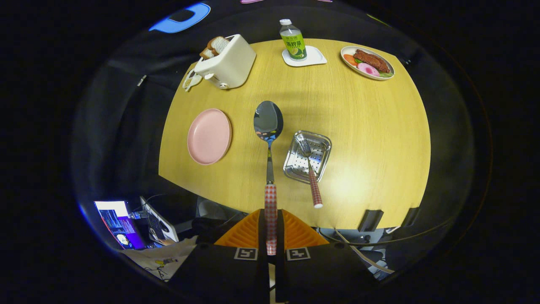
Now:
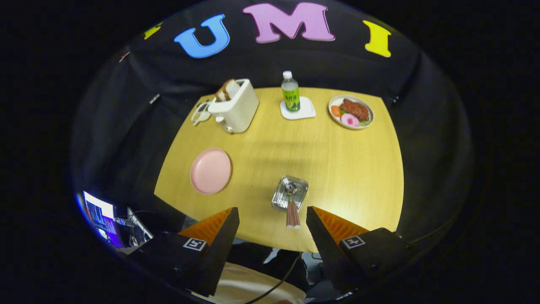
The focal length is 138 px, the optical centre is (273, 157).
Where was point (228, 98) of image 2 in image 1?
[215, 53]
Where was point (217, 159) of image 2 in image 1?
[215, 121]
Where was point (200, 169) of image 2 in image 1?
[197, 135]
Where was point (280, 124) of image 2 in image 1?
[285, 72]
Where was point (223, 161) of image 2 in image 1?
[221, 122]
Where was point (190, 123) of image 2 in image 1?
[182, 90]
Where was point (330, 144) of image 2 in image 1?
[349, 93]
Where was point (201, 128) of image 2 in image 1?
[194, 93]
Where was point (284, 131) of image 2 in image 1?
[290, 80]
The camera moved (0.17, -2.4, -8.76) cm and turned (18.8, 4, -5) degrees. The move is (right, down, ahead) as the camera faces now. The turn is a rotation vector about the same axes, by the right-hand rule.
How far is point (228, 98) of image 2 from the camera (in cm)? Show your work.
Same point in image 1: (215, 53)
Lens distortion: too large to triangulate
Depth by eye ≈ 45.9 cm
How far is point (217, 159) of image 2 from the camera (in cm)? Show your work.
Same point in image 1: (215, 121)
Lens distortion: too large to triangulate
Depth by eye ≈ 52.9 cm
